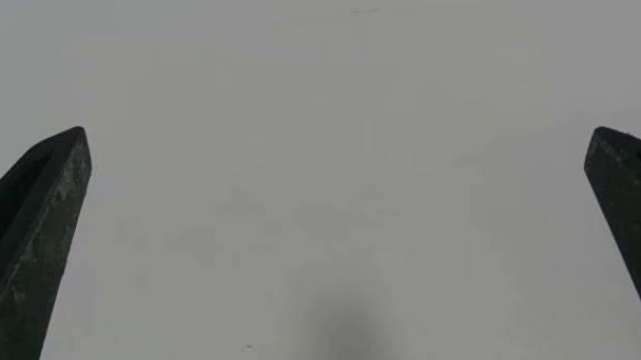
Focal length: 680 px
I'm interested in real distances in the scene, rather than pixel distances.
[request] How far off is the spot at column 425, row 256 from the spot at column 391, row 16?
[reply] 5.8 inches.
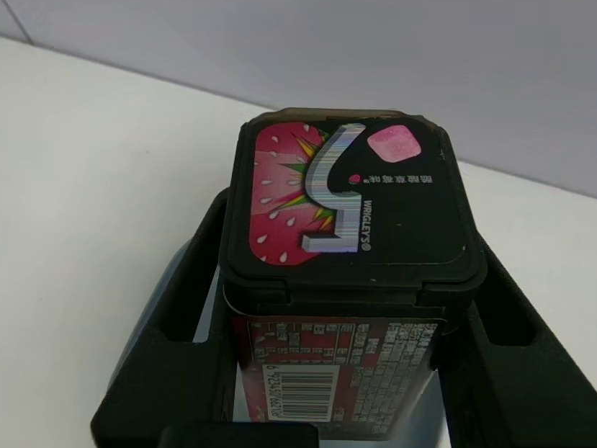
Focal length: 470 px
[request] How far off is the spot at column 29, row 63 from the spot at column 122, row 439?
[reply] 12.4 inches.
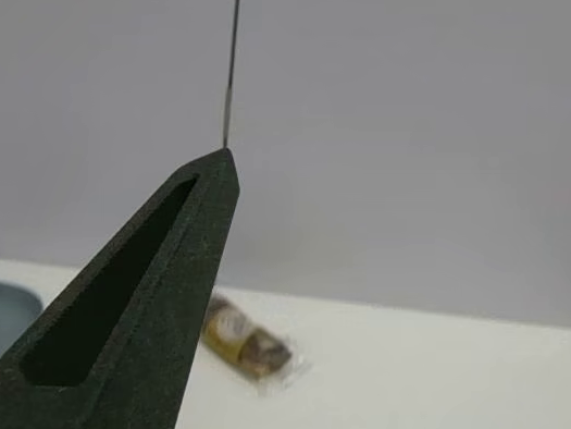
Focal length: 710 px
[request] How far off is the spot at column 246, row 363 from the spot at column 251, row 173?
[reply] 6.7 inches.
